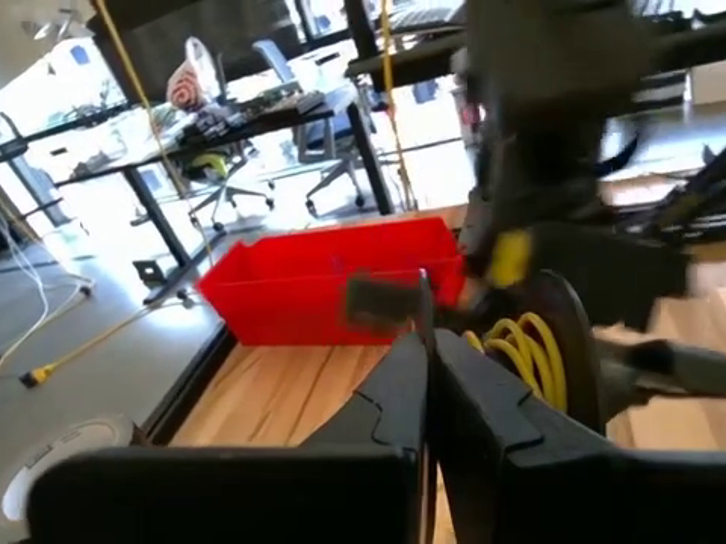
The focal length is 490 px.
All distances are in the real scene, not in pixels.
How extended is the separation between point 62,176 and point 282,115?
1.395 meters

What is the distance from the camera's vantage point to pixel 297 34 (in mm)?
3356

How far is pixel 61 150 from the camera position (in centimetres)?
257.7

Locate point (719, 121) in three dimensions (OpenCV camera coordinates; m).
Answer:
(1.932, -0.816, 2.588)

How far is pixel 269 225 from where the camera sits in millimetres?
3269

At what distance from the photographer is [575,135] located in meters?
0.190

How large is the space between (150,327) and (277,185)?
1448mm

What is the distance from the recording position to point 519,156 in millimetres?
198

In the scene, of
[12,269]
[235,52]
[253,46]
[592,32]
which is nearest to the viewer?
[592,32]

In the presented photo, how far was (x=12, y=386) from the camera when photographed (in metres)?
2.523

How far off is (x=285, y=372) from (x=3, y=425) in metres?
2.319

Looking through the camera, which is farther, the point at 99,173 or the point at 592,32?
the point at 99,173

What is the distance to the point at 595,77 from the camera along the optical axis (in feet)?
0.574

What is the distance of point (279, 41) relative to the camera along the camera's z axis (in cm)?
337.1

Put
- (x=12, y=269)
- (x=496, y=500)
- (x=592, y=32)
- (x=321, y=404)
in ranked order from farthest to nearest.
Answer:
(x=12, y=269) > (x=321, y=404) > (x=592, y=32) > (x=496, y=500)

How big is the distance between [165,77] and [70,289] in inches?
63.54

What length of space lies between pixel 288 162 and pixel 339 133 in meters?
0.708

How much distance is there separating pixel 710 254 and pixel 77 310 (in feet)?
11.155

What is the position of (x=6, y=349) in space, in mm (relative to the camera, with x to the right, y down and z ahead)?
(-2100, 460, 2906)

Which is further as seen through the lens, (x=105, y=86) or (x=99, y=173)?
(x=105, y=86)

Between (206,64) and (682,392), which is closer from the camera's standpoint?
(682,392)

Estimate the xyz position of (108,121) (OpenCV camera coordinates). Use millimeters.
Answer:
(-1387, -819, 2692)

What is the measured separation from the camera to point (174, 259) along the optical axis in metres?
3.141
